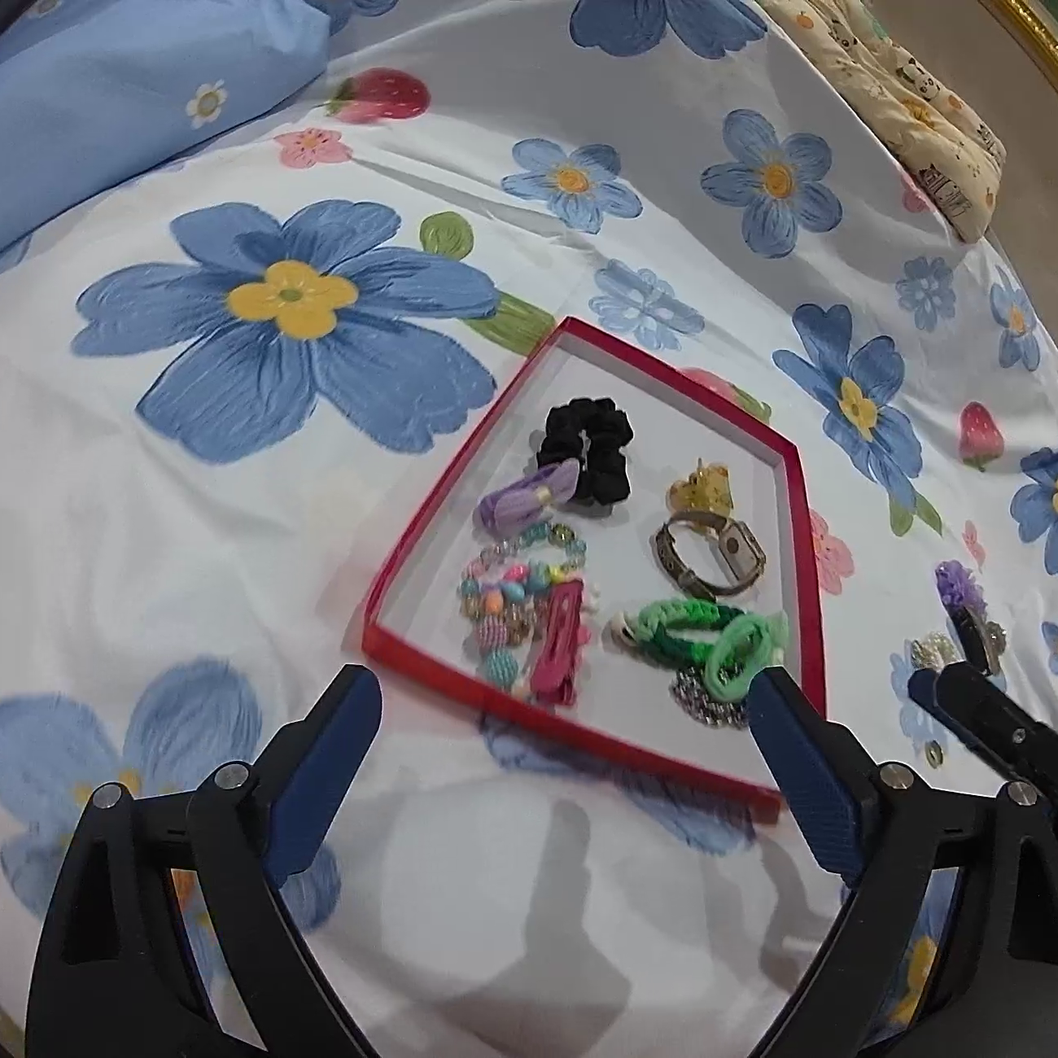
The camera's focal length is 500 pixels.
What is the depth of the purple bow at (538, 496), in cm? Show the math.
Physical size ≈ 5.5 cm
Opposite edges: (475, 527), (578, 478)
Size in the image = √((578 − 475)² + (527 − 478)²) = 114 px
Depth = focal length × physical size / size in the image = 500 × 5.5 / 114 = 24.1 cm
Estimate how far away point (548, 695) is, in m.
0.182
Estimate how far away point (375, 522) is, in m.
0.205
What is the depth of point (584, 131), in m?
0.399
